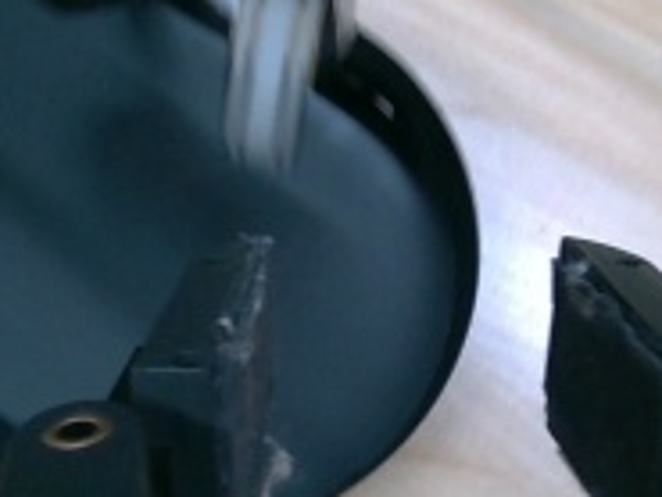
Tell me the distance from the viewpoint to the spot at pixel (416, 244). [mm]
234 millimeters
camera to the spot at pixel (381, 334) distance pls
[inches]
8.9 inches
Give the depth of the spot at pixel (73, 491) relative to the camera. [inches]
2.5 inches
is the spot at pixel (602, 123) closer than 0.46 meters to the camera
yes
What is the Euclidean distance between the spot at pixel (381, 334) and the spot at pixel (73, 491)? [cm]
16.6 centimeters
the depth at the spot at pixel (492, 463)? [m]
0.219 meters
